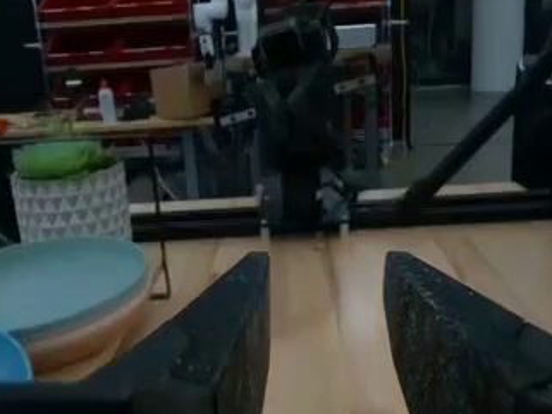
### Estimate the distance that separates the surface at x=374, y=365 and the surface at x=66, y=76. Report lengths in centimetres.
approximately 396.4 cm

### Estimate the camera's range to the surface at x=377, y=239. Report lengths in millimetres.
approximately 697 mm

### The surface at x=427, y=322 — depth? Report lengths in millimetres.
approximately 83 mm

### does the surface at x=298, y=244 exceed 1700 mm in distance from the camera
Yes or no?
no

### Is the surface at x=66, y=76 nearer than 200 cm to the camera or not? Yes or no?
no

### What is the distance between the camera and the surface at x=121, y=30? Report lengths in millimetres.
approximately 4329 mm

